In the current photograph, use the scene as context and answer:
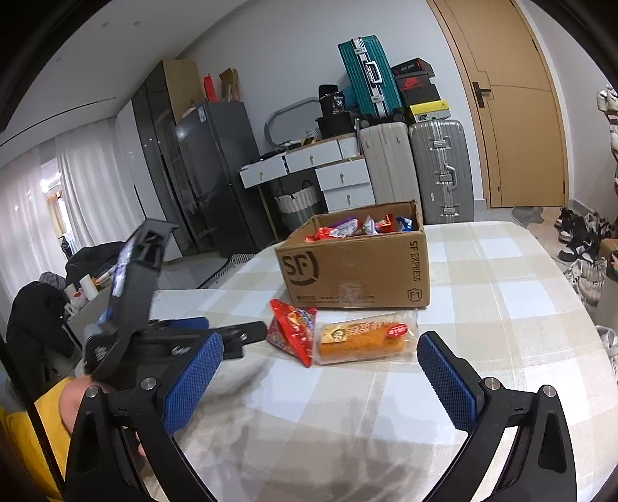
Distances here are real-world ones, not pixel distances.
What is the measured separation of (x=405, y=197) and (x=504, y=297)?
1.31m

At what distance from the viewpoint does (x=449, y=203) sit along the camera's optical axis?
4.269ft

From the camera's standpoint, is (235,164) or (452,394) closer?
(452,394)

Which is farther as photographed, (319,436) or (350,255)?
(350,255)

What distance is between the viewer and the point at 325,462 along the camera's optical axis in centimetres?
14.9

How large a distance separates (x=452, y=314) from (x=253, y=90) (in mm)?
2485

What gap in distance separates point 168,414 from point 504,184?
228.8cm

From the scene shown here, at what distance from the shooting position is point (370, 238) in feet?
0.86

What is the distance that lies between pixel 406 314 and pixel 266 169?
1655 millimetres

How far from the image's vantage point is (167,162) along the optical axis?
2.04m

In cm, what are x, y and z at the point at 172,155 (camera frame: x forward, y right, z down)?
(196.2, -157.0, -118.7)

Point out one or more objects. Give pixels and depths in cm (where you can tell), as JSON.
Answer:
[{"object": "door", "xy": [517, 116]}, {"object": "red bag", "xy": [294, 327], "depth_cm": 26.8}, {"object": "orange packet", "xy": [363, 337], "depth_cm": 23.4}]

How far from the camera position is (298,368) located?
0.850 ft

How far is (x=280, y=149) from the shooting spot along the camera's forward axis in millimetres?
1652

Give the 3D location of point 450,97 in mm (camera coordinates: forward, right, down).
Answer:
(1315, 1048, -1360)

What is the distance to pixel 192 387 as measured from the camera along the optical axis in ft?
0.24

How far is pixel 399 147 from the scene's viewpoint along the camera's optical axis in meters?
1.27

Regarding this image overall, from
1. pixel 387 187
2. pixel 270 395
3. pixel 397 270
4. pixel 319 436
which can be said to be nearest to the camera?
pixel 319 436
